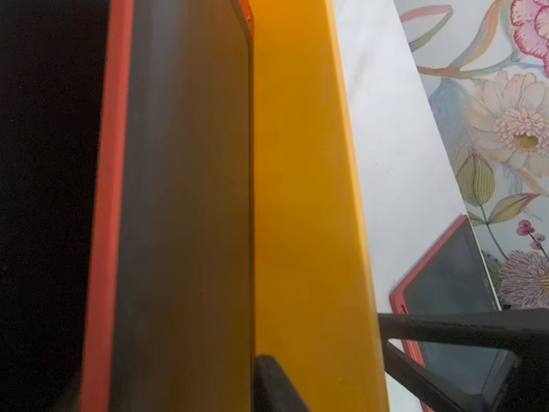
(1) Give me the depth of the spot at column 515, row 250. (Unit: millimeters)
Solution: 617 millimeters
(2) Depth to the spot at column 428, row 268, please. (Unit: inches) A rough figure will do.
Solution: 16 inches
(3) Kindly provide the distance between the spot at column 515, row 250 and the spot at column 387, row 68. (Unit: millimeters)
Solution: 316 millimeters
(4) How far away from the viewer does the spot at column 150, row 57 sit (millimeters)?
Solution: 89 millimeters
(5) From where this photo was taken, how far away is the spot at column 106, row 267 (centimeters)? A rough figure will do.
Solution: 7 centimeters
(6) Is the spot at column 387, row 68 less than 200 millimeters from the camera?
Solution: no
